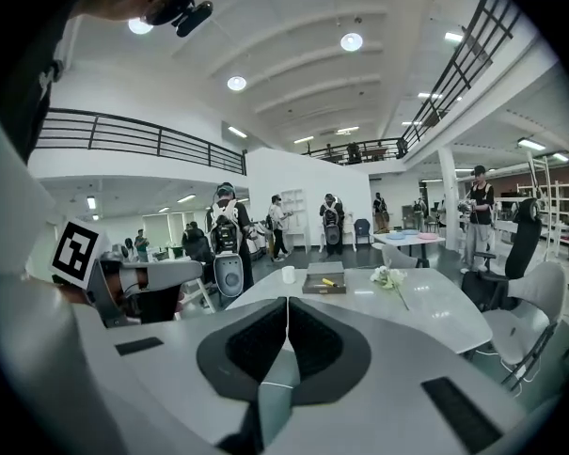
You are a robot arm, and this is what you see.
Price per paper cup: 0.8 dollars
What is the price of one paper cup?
0.8 dollars

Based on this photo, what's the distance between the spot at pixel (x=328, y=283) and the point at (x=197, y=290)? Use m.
Approx. 1.50 m

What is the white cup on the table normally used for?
It is normally used for holding drinks.

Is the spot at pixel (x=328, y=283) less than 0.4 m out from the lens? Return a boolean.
False

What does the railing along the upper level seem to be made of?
It seems to be made of dark painted metal.

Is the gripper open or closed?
It looks closed.

